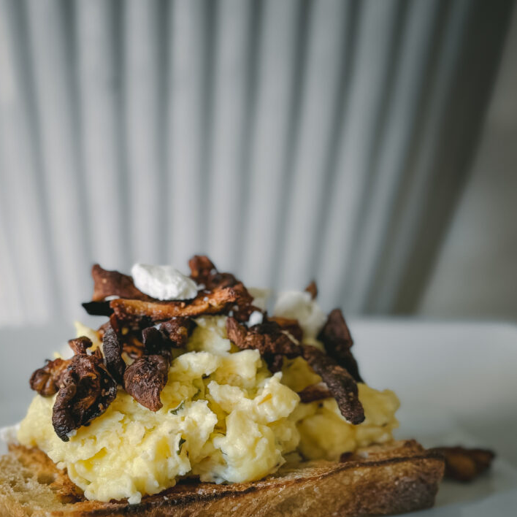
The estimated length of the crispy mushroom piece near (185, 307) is 0.038 m.
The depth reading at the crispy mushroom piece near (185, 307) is 0.293 m.
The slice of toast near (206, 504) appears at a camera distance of 0.277 m.
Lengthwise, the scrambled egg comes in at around 0.101 m.
